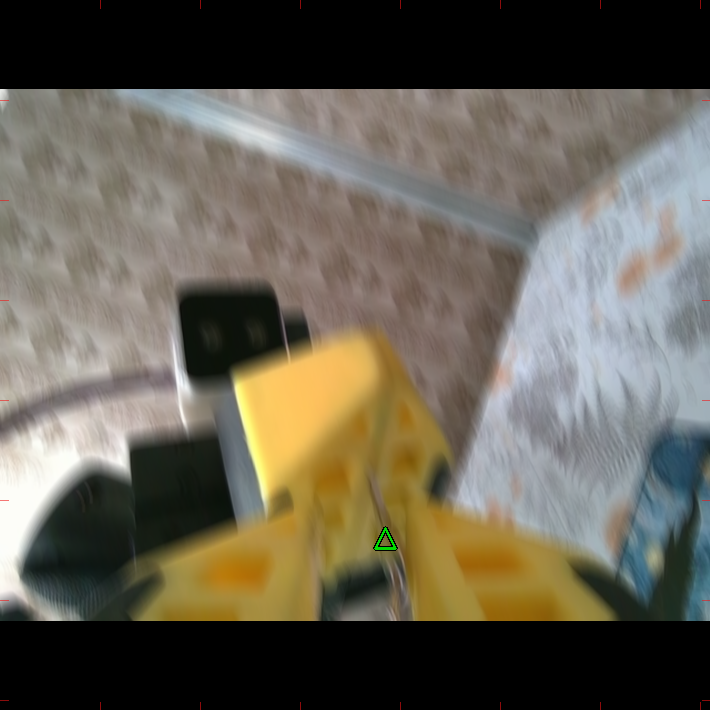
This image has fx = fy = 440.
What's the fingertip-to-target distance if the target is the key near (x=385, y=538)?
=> 1.7 centimetres
